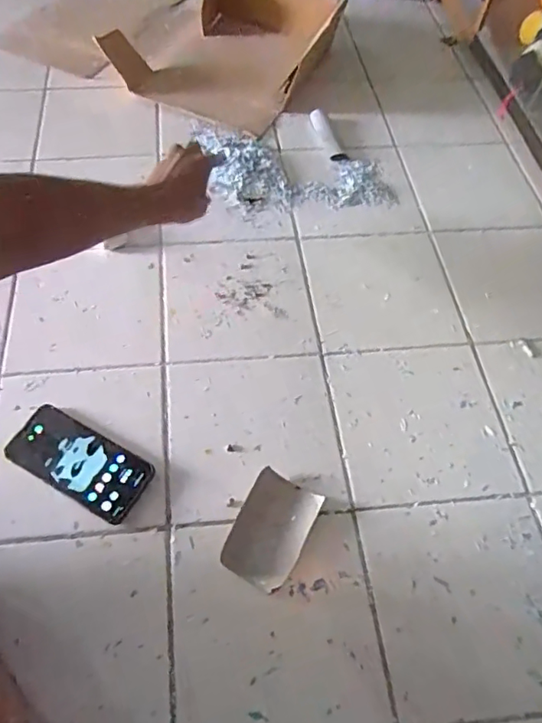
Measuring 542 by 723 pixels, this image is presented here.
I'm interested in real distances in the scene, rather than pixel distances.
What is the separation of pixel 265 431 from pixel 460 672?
0.994 feet

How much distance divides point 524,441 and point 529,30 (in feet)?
2.62

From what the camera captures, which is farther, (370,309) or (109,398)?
(370,309)

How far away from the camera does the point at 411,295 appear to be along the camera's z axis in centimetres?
73.9

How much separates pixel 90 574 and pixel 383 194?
2.228ft

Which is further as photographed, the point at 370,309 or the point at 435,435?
the point at 370,309

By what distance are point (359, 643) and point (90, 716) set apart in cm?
25.7

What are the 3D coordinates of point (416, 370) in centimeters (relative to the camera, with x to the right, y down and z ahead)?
(18.3, 1.2, 68.0)

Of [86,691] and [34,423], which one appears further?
[34,423]

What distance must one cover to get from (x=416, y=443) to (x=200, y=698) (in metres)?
0.35

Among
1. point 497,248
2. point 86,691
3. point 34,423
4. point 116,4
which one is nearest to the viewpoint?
point 86,691

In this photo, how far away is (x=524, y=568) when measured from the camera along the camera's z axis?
0.56 meters

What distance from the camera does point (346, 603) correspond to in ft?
1.73

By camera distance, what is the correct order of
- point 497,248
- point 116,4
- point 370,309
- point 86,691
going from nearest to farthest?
point 86,691, point 370,309, point 497,248, point 116,4

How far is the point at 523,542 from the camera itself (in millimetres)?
577

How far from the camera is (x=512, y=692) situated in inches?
19.79

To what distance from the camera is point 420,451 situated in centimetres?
62.2

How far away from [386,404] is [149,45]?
885 mm

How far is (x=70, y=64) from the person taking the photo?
98.5 cm

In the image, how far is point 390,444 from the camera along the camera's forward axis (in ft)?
2.05

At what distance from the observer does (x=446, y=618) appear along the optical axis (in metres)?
0.53

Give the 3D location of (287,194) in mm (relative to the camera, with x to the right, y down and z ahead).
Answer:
(22, -264, 824)

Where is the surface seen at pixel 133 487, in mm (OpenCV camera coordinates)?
(-153, 138, 561)
